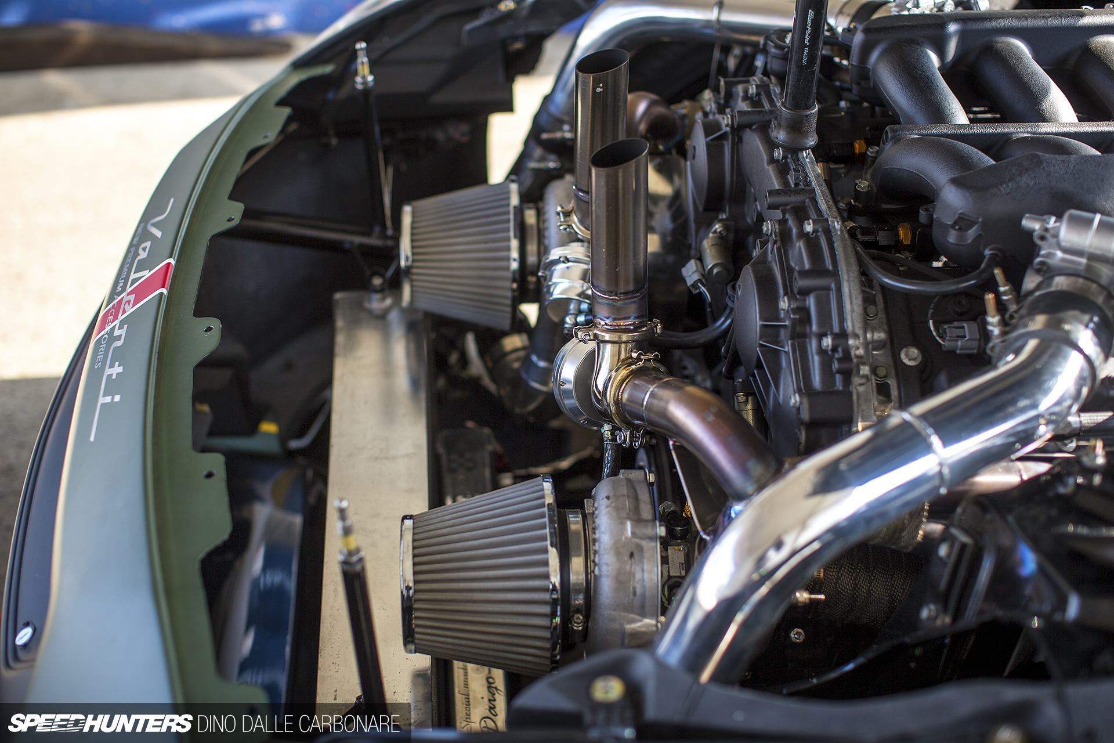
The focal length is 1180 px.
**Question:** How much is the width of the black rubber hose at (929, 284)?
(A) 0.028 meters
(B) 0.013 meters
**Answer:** (B)

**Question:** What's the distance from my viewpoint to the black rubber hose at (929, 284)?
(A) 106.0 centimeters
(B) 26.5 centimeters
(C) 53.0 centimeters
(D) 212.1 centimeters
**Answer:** (A)

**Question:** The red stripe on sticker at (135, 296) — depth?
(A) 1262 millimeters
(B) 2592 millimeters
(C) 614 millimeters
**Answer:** (A)

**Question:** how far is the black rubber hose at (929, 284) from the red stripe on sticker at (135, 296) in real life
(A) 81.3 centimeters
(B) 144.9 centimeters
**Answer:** (A)

